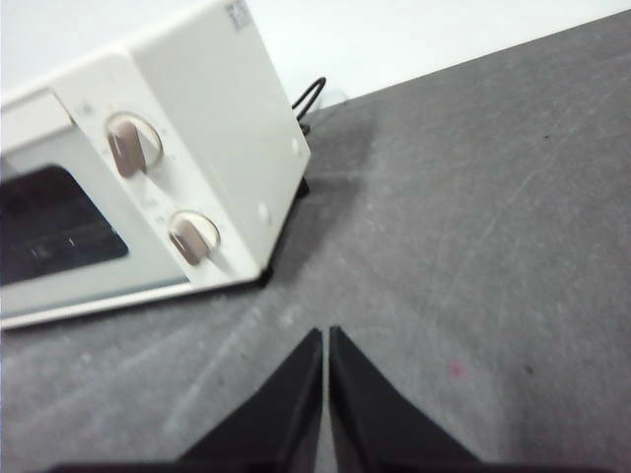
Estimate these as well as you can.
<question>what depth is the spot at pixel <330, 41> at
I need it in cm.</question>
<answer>65.1 centimeters or so.</answer>
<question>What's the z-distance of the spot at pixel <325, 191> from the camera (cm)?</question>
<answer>Somewhere near 47.5 centimeters.</answer>
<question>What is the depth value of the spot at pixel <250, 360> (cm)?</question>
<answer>It's roughly 30.8 centimeters from the lens.</answer>
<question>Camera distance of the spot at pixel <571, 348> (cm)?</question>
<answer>Roughly 23.0 centimeters.</answer>
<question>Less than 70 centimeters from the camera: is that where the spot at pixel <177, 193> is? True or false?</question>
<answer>true</answer>
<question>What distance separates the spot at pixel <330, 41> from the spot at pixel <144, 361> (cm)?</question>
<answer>Looks like 50.9 centimeters.</answer>
